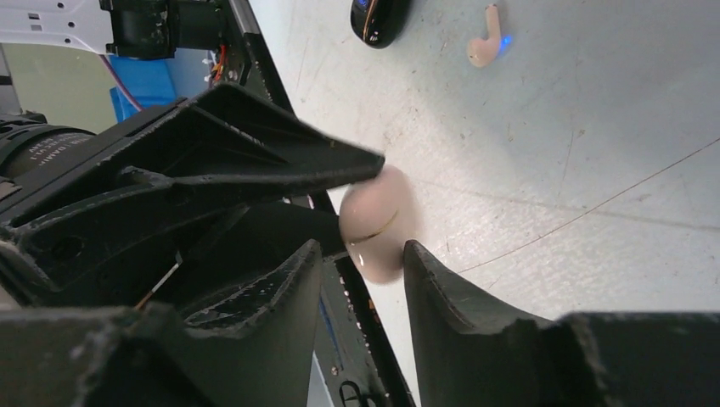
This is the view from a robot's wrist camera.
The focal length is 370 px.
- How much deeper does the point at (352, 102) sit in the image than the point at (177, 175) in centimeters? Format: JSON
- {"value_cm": 18.0}
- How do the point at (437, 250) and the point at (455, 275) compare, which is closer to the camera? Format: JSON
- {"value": "point at (455, 275)"}
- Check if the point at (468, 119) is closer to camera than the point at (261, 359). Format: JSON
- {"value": false}
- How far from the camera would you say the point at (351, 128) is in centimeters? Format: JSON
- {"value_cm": 32.0}
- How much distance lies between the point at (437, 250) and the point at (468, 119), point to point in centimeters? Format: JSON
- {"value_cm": 9.4}
